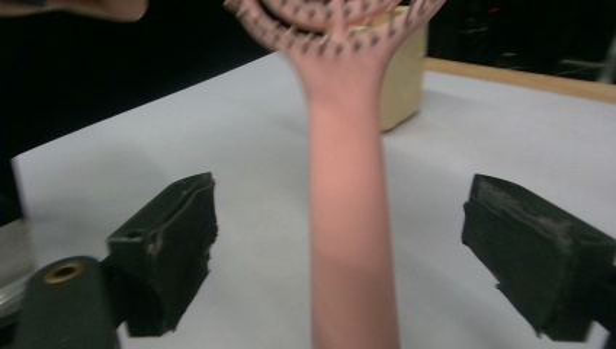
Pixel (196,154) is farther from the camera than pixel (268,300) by 0.16 meters.
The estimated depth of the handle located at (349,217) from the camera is 0.12 meters.
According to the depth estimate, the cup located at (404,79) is 0.31 meters from the camera.
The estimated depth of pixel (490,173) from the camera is 0.27 meters.
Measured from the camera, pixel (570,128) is 0.30 meters away.
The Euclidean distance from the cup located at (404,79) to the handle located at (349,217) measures 0.24 meters.
